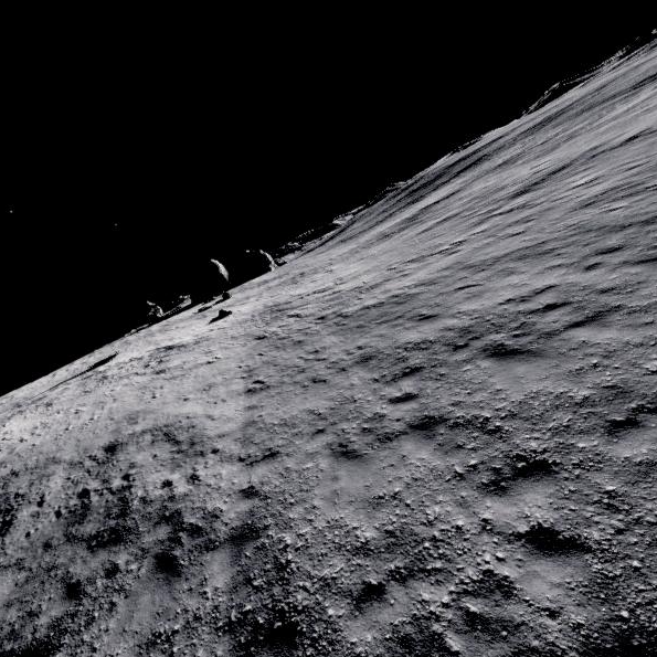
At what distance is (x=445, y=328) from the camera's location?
10.1m

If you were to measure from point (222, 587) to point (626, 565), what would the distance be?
18.8ft

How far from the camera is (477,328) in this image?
924cm

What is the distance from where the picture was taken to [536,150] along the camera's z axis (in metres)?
35.1

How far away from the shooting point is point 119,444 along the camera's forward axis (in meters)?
13.5

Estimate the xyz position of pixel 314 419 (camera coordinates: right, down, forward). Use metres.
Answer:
(-0.37, 2.35, 9.29)

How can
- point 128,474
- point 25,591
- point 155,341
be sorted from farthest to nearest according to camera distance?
point 155,341, point 128,474, point 25,591

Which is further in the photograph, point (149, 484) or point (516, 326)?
point (149, 484)

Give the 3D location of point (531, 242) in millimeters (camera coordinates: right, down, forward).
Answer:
(7460, -3173, 12814)

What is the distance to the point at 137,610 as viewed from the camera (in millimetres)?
6454

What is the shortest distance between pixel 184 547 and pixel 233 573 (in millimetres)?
1731

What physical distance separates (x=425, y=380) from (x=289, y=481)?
3.80 m

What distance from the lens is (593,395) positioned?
5.57 m

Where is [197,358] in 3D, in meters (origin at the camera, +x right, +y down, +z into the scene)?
(-7.72, 1.73, 20.89)

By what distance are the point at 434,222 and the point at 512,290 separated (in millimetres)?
21421

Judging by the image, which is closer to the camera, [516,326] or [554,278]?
[516,326]

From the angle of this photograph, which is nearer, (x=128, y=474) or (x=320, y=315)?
(x=128, y=474)

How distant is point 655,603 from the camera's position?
3.32 m

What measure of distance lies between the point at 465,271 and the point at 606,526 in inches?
433

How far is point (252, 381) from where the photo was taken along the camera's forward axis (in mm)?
13978

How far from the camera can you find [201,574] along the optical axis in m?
6.51

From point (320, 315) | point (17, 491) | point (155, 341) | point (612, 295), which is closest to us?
point (612, 295)

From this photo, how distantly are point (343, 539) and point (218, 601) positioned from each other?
231 centimetres
